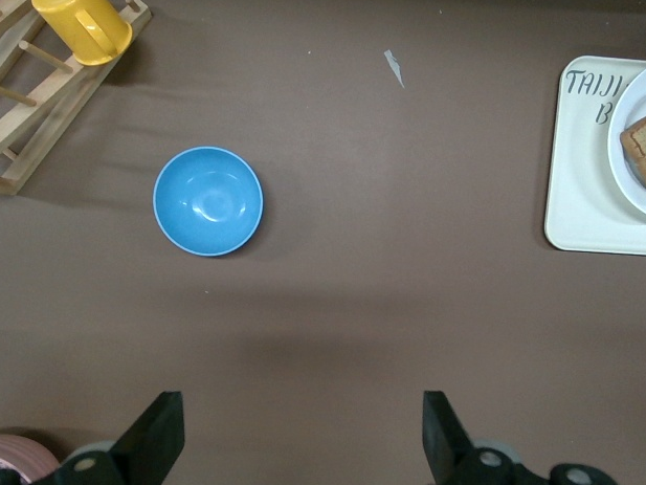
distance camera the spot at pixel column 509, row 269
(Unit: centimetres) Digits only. 57.1
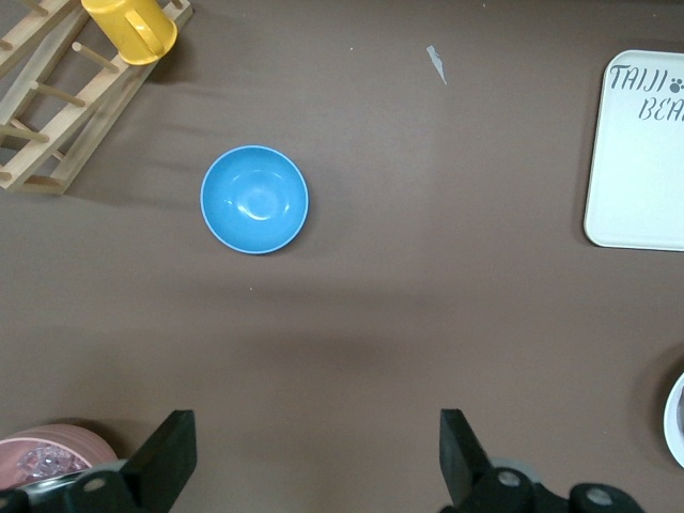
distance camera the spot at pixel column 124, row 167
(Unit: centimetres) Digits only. 56.1
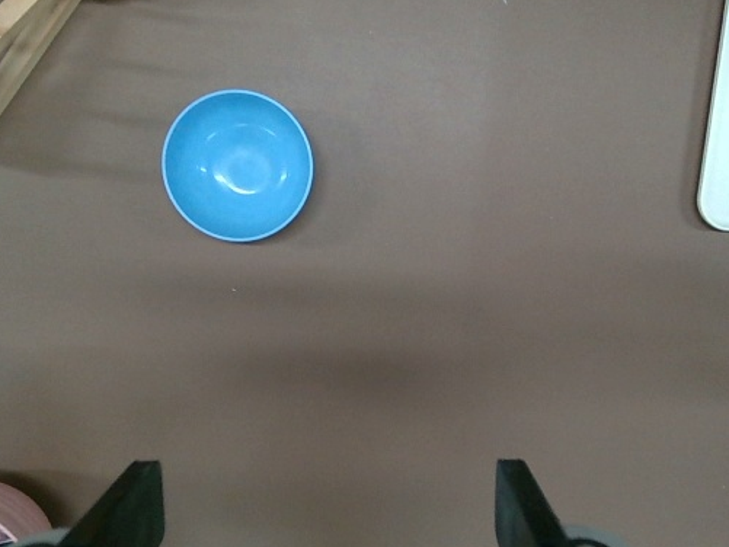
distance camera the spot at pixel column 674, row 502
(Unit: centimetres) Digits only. 63.2
